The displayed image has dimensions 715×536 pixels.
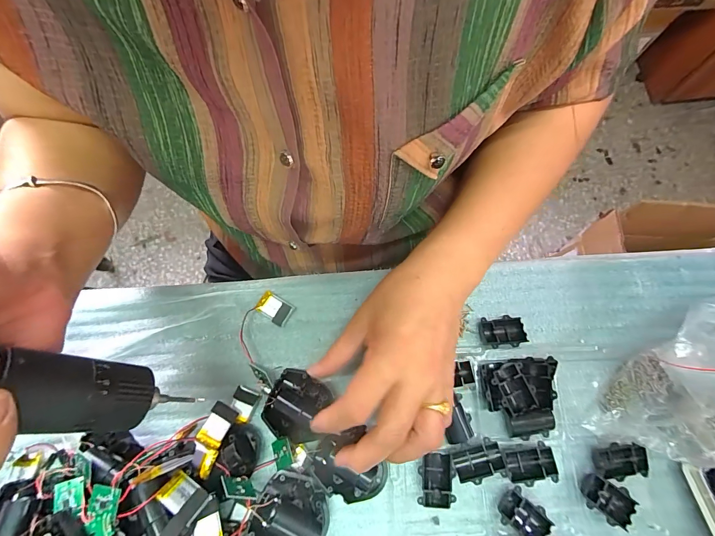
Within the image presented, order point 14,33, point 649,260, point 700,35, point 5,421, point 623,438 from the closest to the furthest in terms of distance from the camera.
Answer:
point 5,421 < point 14,33 < point 623,438 < point 649,260 < point 700,35

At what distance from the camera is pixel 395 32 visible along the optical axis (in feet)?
0.532

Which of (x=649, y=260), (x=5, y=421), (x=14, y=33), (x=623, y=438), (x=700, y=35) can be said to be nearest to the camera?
(x=5, y=421)

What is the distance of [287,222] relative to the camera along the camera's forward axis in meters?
0.244

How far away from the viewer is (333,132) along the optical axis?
0.198m

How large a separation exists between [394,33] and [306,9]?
0.138 feet

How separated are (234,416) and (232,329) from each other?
0.076 m

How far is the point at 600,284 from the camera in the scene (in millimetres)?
324

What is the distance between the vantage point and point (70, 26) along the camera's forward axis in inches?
6.80

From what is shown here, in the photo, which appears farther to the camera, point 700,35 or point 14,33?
point 700,35

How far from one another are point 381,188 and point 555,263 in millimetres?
211

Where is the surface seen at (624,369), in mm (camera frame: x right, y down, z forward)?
(231, 88, 295)

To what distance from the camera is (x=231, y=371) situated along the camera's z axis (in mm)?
308

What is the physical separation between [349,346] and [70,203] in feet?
0.700

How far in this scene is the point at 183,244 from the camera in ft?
3.699

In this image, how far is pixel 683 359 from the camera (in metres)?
0.238

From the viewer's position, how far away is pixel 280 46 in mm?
158

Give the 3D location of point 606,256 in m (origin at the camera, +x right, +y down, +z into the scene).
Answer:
(0.241, -0.011, 0.330)

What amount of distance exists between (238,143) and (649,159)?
149.0 centimetres

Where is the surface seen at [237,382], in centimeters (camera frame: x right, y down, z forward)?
(-10.7, 10.2, 30.4)

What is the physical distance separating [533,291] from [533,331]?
0.039 m

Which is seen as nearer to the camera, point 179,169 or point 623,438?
point 179,169

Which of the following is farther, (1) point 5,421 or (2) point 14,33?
(2) point 14,33
